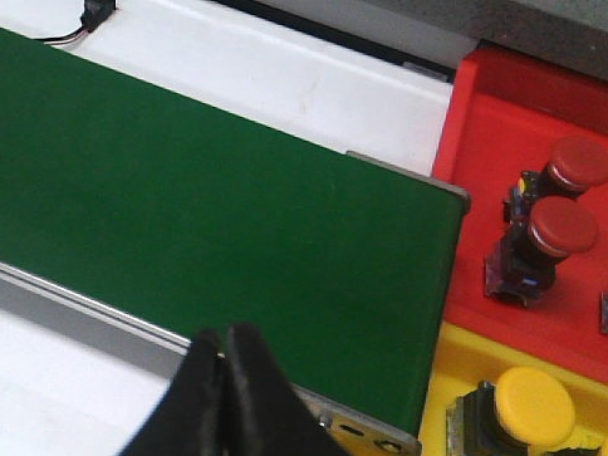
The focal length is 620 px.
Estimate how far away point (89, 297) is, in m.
0.316
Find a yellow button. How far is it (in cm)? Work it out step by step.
Location: (535, 412)
Opposite edges: (496, 407), (573, 407)
Apparent size = 573 − 496 = 77 px
Real size ≈ 3.7 cm
Depth = focal length × real size ÷ apparent size = 620 × 3.7 ÷ 77 = 29.8 cm
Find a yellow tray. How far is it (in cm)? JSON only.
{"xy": [469, 358], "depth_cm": 36.8}
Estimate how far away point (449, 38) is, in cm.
49.0
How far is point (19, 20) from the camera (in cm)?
51.1
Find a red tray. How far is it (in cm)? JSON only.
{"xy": [516, 102], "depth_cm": 50.5}
